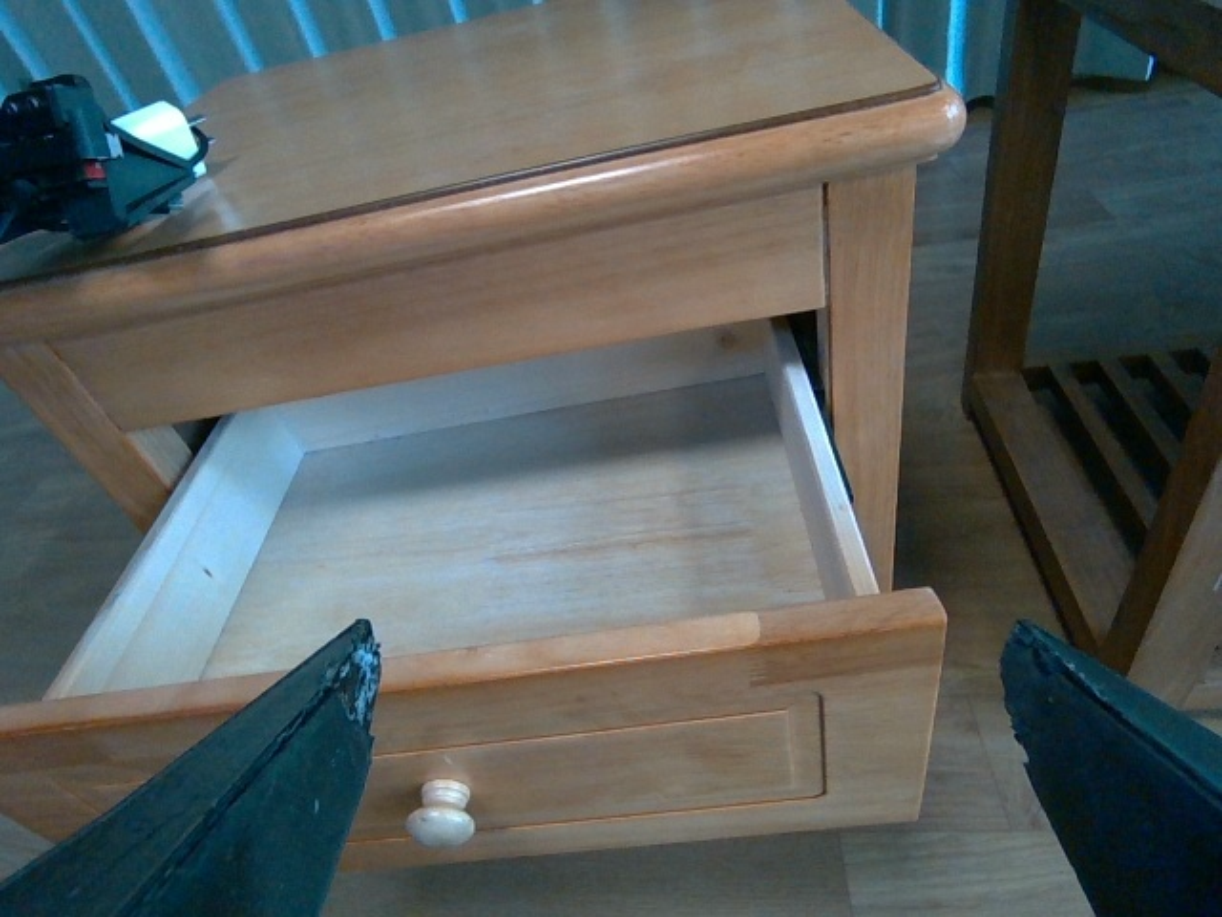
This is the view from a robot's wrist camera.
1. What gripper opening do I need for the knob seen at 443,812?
2.2 cm.
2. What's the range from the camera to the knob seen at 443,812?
27.3 cm.
